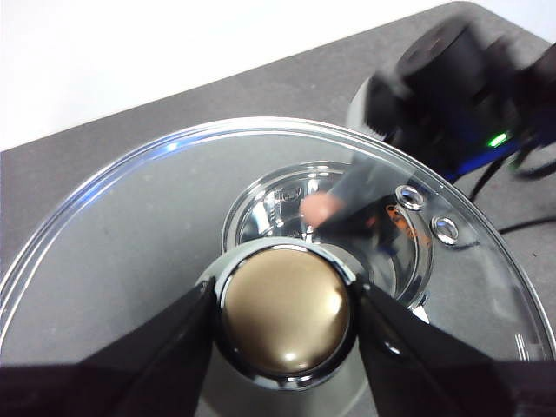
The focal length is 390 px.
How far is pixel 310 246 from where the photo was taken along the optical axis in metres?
0.12

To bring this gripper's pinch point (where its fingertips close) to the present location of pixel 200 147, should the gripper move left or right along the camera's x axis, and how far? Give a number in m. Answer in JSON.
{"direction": "left", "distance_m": 0.043}

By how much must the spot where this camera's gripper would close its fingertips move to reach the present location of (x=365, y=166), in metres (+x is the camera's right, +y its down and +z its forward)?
(0.043, -0.050, 0.078)

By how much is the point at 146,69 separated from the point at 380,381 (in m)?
0.78

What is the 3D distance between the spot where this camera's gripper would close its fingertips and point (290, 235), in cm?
8.1

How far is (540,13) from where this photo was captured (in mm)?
991

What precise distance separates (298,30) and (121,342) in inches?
35.32

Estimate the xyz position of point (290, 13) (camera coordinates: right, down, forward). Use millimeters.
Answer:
(13, -412, 834)

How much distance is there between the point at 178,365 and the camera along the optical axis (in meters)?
0.09

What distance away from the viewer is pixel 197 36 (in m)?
0.76

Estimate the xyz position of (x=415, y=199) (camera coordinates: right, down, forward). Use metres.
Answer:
(0.069, -0.005, 0.208)

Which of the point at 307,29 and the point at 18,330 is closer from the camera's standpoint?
the point at 18,330

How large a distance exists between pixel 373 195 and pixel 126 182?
126mm

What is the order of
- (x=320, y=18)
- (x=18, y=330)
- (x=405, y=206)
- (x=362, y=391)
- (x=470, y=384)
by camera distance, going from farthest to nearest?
(x=320, y=18), (x=405, y=206), (x=18, y=330), (x=362, y=391), (x=470, y=384)

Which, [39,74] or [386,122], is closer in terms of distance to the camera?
[386,122]

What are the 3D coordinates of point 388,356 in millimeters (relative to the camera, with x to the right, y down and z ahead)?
(25, 35, 95)

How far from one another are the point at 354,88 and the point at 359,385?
787mm

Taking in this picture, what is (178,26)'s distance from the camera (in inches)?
28.71

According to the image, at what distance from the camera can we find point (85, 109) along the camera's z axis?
74.3 centimetres

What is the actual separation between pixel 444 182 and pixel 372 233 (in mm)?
45

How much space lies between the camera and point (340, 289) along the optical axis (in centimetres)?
11.4

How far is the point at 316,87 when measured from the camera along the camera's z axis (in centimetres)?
85.0

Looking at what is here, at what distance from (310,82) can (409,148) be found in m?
0.61

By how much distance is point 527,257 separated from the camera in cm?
58.7

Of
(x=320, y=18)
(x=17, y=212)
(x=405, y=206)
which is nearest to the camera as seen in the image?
(x=405, y=206)

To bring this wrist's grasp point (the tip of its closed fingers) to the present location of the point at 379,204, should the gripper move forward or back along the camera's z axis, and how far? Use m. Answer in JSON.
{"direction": "forward", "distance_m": 0.079}

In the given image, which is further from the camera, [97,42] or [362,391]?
[97,42]
